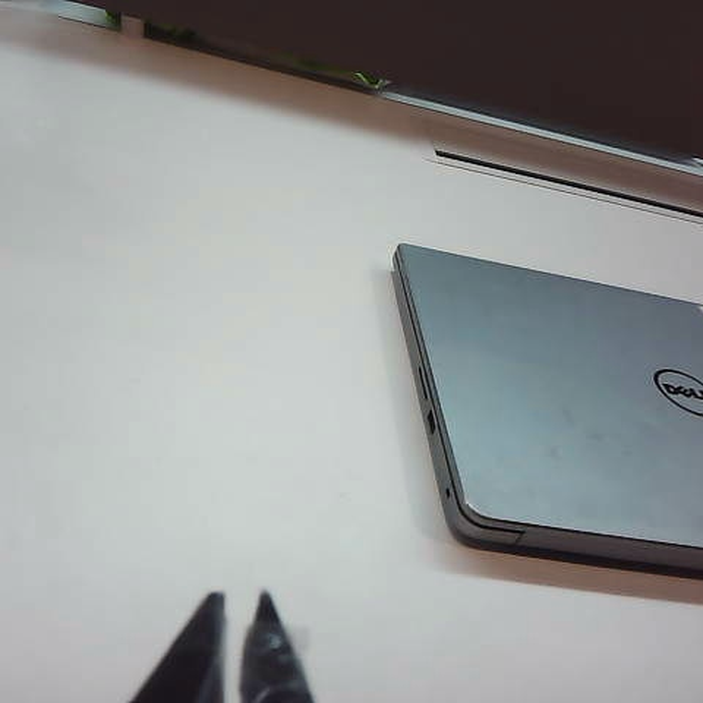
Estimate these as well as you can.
Q: How much space is there between your fingertips and the dark oval logo in centimetres? Answer in JSON.
A: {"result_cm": 36.9}
Q: Straight-line distance, gripper fingertips to the lid in centimetres? Answer in JSON.
A: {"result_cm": 29.4}
